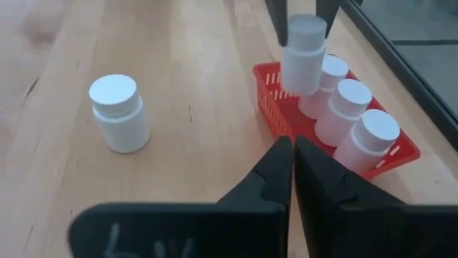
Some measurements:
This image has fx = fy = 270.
the held bottle estimated length (centimetres):
7.7
width of the held bottle (centimetres):
3.9
distance between the held bottle at pixel (303, 57) and the basket at pixel (270, 103) (centimetres):
6.4
closer: the held bottle or the basket:
held bottle
